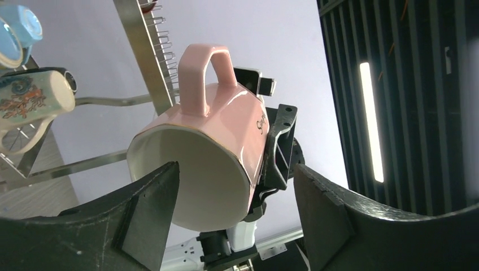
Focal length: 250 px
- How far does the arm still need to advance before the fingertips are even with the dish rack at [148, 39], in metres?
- 0.261 metres more.
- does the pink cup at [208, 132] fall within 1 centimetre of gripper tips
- no
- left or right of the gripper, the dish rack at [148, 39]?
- Hmm, left.
